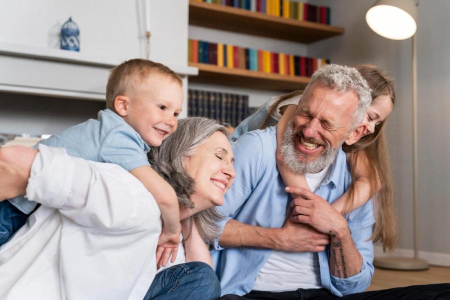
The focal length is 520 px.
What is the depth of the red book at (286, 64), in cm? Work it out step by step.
Endpoints: (286, 54), (287, 74)
Real size: about 17.4 cm
Size in the image = sqrt((287 - 286)^2 + (74 - 54)^2) = 20 px
Distance = focal length * real size / size in the image = 520 * 17.4 / 20 = 452.4 cm
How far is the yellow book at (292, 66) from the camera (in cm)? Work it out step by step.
Endpoints: (291, 55), (292, 75)
Real size: about 17.2 cm
Size in the image = sqrt((292 - 291)^2 + (75 - 55)^2) = 20 px
Distance = focal length * real size / size in the image = 520 * 17.2 / 20 = 447.2 cm
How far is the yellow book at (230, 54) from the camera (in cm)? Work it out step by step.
Endpoints: (229, 44), (230, 68)
Real size: about 18.4 cm
Size in the image = sqrt((230 - 229)^2 + (68 - 44)^2) = 24 px
Distance = focal length * real size / size in the image = 520 * 18.4 / 24 = 398.7 cm
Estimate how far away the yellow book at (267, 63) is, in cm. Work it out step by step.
Endpoints: (267, 51), (267, 72)
Real size: about 17.9 cm
Size in the image = 72 - 51 = 21 px
Distance = focal length * real size / size in the image = 520 * 17.9 / 21 = 443.2 cm
